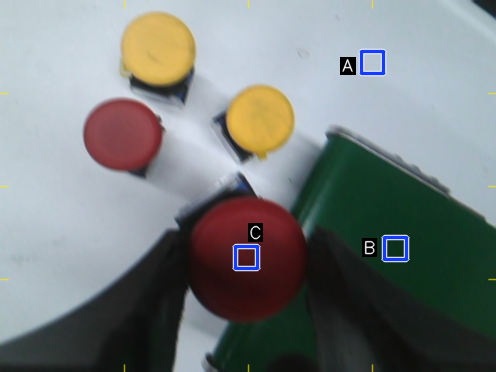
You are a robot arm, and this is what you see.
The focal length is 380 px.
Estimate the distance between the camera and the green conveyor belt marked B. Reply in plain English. About 0.230m from the camera.
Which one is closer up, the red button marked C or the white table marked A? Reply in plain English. The closer one is the red button.
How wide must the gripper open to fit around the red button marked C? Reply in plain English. My estimate is 0.034m.
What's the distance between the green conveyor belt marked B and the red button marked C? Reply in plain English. Close to 0.152m.
